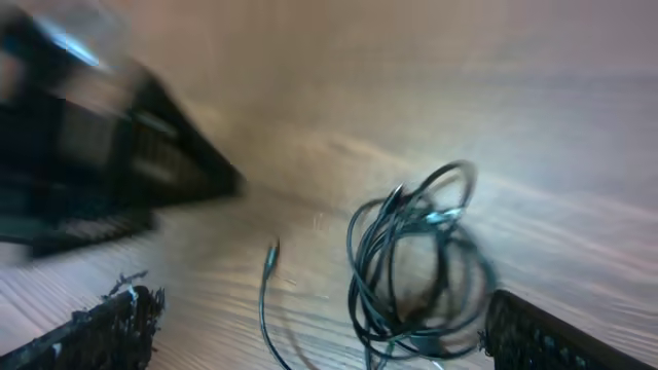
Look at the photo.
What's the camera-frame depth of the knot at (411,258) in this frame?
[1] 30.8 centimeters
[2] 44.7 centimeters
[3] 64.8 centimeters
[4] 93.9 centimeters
1
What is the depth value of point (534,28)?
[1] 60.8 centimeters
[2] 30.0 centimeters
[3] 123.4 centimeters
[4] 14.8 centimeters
2
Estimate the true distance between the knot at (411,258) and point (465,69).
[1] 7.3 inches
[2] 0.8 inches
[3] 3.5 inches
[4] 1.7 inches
1
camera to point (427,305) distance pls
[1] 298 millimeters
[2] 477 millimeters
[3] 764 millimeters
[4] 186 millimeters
1
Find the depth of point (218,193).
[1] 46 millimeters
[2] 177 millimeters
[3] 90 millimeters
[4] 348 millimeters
2
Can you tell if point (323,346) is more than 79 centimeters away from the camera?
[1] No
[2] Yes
1
